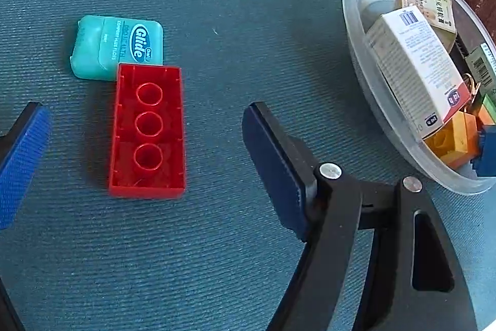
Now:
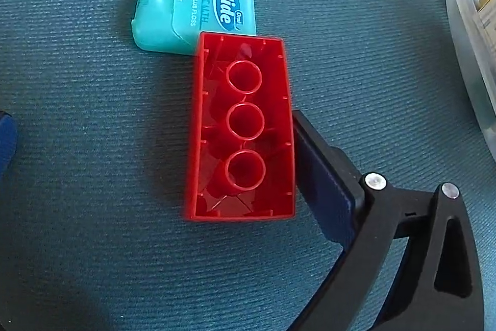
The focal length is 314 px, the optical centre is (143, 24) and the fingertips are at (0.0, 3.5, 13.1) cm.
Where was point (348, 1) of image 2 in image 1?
[252, 33]
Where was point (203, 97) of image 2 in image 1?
[118, 109]
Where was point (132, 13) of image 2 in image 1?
[71, 51]
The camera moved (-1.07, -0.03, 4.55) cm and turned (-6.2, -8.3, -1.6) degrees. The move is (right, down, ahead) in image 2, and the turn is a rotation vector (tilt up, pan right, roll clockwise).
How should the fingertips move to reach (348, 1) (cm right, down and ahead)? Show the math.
Same point in image 1: (252, 33)
Lens distortion: too large to triangulate
Depth: about 14.0 cm
Right of the camera: about 10.8 cm
Down from the camera: about -1.2 cm
From the fingertips = (right, down, depth) - fingertips = (10.8, -1.2, 14.0) - (0.0, 3.5, 13.1) = (10.8, -4.7, 0.9) cm
Between the fingers? no
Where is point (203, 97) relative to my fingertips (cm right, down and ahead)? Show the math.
Same point in image 1: (118, 109)
Lens distortion: small
Corrected for the turn = (118, 109) rotated by (6.2, 8.3, 1.6) degrees = (162, 73)
Disparity in x = 162 - 203 = -41 px
Pixels from centre = 162 - 143 = 19 px
Depth = (focal length * move right - pixels from centre * move ahead) / disparity = (314 * (-1.07) - 19 * 4.55) / (-41) = (-335.98 - 86.45) / (-41) = -422.43 / (-41) = 10.3 cm
Right of the camera = (x - centre x) * depth / focal length = (203 - 143) * 10.3 / 314 = 2.0 cm
Down from the camera = (y - centre y) * depth / focal length = (97 - 24) * 10.3 / 314 = 2.4 cm
From the fingertips = (right, down, depth) - fingertips = (2.0, 2.4, 10.3) - (0.0, 3.5, 13.1) = (2.0, -1.1, -2.8) cm
Between the fingers? maybe
